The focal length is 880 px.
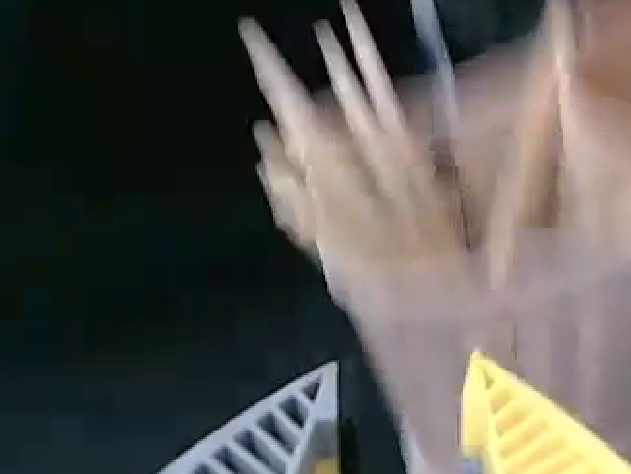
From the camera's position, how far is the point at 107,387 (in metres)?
0.40

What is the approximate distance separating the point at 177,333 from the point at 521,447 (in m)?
0.32

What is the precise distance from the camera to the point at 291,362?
0.39 metres

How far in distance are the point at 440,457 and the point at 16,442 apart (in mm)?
192

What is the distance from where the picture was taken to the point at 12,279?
1.522 ft

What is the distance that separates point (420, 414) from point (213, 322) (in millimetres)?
137

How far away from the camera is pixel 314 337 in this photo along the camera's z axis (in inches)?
15.41

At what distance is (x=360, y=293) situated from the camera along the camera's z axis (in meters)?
0.27

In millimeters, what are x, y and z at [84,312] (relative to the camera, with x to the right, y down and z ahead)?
(-110, 36, 437)

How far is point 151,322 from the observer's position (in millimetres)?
422

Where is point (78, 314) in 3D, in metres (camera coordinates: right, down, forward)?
(-0.113, 0.037, 0.436)

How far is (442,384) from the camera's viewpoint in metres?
0.29

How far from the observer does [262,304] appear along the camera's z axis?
412 millimetres

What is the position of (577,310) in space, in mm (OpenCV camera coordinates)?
(81, 23, 265)

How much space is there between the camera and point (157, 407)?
0.39m

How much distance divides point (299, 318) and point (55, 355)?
117 millimetres
